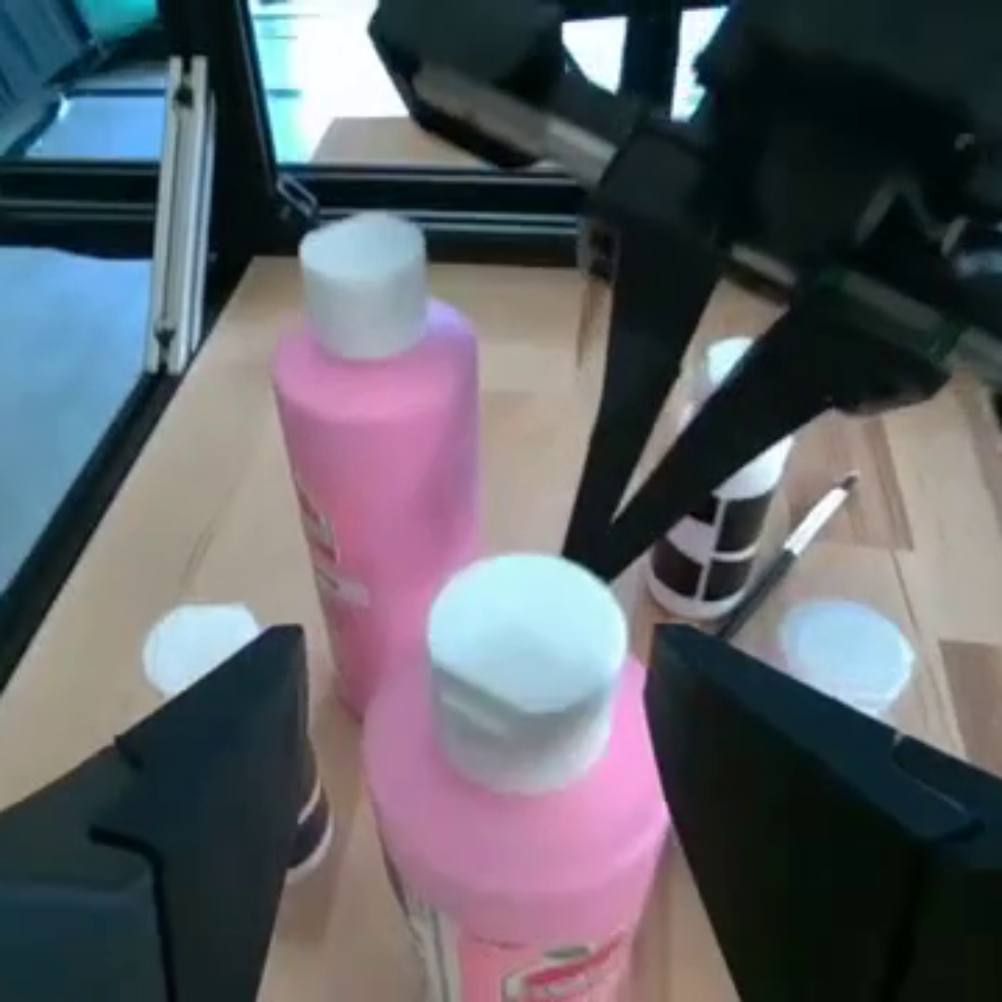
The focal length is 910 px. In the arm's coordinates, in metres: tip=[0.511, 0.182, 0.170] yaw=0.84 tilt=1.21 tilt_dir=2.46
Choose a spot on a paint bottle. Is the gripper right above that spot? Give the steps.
Paint bottle: at (533, 750)
Going straight down, the gripper lands at: (498, 719)
Error right in the picture ≈ 0.003 m
Error up in the picture ≈ -0.001 m
Picture right, in the arm's axes = (cos(yaw), sin(yaw)) = (cos(0.84), sin(0.84)) = (0.667, 0.745)
Picture up, in the arm's axes = (-sin(yaw), cos(yaw)) = (-0.745, 0.667)
Move = error right × picture right + error up × picture up = 0.003 × (0.667, 0.745) + (-0.001) × (-0.745, 0.667) = (0.003, 0.002) m
New position = tip + move = (0.511, 0.182) + (0.003, 0.002) = (0.514, 0.184) m
Length of the move = √(0.003² + 0.002²) = 0.004 m
Lined up (within 0.02 m)? 0.004 < 0.02, so yes
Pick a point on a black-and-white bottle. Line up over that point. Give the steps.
Black-and-white bottle: at (716, 530)
Going straight down, the gripper lands at: (498, 719)
Error right in the picture ≈ 0.073 m
Error up in the picture ≈ 0.138 m
Picture right, in the arm's axes = (cos(yaw), sin(yaw)) = (cos(0.84), sin(0.84)) = (0.667, 0.745)
Picture up, in the arm's axes = (-sin(yaw), cos(yaw)) = (-0.745, 0.667)
Move = error right × picture right + error up × picture up = 0.073 × (0.667, 0.745) + 0.138 × (-0.745, 0.667) = (-0.054, 0.146) m
New position = tip + move = (0.511, 0.182) + (-0.054, 0.146) = (0.457, 0.328) m
Length of the move = √((-0.054)² + 0.146²) = 0.156 m
Lined up before the move (within 0.02 m)? 0.156 ≥ 0.02, so no
